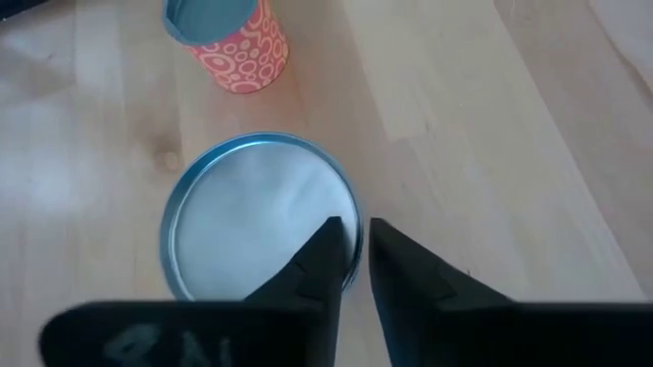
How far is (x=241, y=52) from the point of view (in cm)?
20.4

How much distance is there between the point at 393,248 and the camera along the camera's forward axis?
8.6 cm

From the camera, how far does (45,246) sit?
0.247m

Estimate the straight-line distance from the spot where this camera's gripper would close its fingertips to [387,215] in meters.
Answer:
0.091

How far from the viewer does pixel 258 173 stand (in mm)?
117

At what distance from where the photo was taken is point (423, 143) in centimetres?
20.3

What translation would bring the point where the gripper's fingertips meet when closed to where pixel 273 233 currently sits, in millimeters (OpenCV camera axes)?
(-28, -1, 2)

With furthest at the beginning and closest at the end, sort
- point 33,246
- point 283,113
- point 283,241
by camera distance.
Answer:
point 33,246, point 283,113, point 283,241

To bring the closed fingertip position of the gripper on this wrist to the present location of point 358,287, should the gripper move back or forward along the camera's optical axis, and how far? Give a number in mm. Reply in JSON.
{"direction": "forward", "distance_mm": 81}

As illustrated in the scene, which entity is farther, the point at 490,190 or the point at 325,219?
the point at 490,190

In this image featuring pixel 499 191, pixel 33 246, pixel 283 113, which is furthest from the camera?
pixel 33 246

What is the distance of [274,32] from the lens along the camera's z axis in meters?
0.220

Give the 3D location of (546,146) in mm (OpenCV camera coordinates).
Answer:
(126, -20, 186)

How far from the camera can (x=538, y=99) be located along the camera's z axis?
0.194 meters

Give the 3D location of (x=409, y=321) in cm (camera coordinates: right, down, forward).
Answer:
(1.9, 3.2, 7.6)

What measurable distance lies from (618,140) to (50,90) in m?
0.421

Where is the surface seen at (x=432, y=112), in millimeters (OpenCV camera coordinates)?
(67, -43, 206)

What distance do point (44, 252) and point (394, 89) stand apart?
0.282 metres

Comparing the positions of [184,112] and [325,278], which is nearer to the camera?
[325,278]

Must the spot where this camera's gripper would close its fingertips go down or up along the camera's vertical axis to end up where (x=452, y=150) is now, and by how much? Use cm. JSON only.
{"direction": "up", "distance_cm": 3.7}

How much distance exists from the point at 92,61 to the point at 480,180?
0.324 meters

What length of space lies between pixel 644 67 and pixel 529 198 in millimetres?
99

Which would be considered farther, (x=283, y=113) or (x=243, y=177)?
(x=283, y=113)

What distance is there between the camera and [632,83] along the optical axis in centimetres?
18.5

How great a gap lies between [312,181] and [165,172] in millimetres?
168

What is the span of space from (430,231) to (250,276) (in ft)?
0.381

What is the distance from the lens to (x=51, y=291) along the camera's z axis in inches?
9.29
